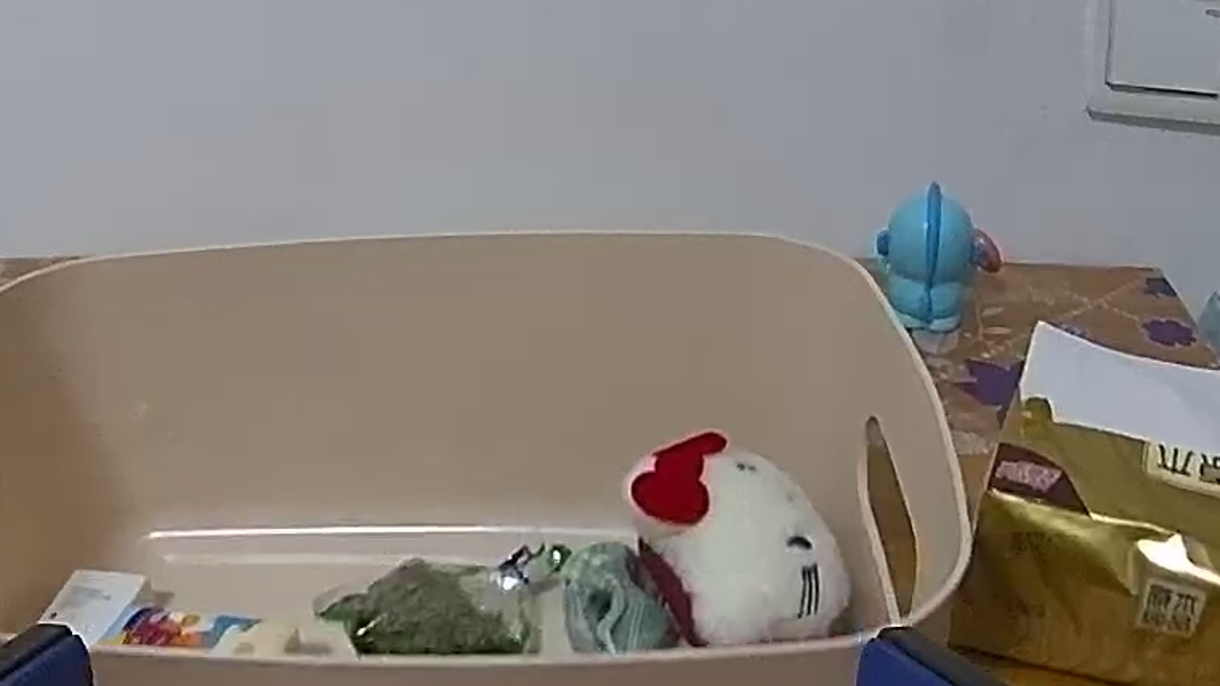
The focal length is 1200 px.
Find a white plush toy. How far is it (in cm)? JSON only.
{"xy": [738, 553], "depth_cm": 32.2}
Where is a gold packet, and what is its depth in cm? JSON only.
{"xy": [1156, 568], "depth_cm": 31.3}
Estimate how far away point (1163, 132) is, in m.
0.579
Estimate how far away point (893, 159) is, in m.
0.618
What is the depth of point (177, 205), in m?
0.709
